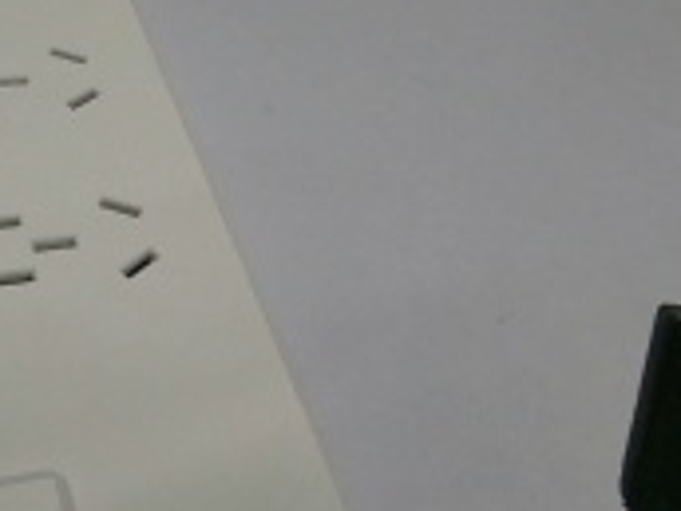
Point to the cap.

I don't see the cap anywhere in the frame.

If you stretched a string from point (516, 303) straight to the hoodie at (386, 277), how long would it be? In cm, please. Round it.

I'd need a view that shows the hoodie, and this one doesn't.

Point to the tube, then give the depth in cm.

I can't tell, because I don't see any tube.

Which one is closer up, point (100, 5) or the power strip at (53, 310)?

the power strip at (53, 310)

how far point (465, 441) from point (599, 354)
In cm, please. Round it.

4 centimeters

